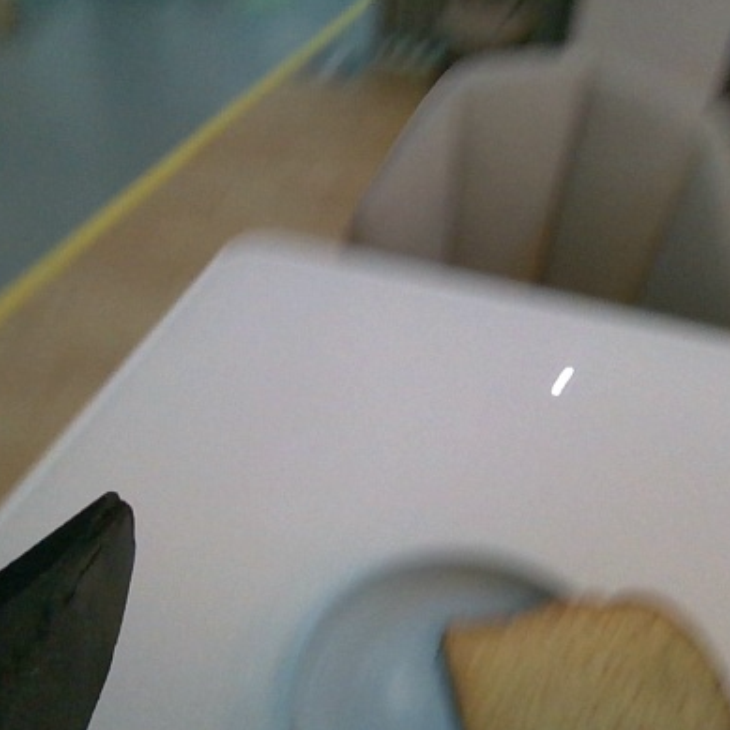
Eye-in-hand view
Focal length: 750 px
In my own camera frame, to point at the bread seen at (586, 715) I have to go down.
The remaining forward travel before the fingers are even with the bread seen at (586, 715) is 159 mm.
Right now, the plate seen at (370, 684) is 351 mm from the gripper tips.
